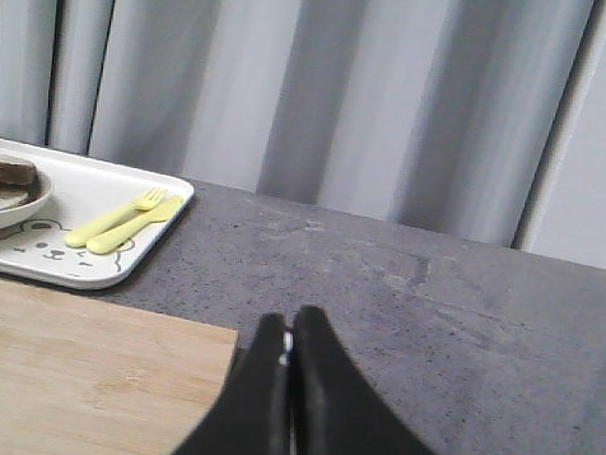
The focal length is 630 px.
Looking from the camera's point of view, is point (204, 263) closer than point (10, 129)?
Yes

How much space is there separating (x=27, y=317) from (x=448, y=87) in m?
0.53

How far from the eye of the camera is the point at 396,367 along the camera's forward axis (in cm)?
49.0

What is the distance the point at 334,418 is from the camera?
7.9cm

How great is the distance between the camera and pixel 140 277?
535 millimetres

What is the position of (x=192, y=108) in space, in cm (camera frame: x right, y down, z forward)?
(-14.4, -15.5, 81.0)

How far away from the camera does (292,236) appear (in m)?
0.68

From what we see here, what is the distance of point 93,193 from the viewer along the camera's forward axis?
26.17 inches

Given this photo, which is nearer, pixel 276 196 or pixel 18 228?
pixel 18 228

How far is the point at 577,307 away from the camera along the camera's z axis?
2.151 feet

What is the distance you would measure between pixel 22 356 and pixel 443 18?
0.55 metres

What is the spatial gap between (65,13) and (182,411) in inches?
21.65

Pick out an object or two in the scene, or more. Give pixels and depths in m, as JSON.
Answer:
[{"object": "wooden cutting board", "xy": [24, 385], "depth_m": 0.363}]

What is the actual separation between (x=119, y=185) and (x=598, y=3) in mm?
564

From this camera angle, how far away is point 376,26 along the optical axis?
2.393 ft

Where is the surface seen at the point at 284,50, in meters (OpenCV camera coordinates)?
(-0.022, -0.207, 0.723)

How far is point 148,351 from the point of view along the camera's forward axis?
0.41 metres

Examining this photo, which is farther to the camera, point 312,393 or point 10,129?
point 10,129
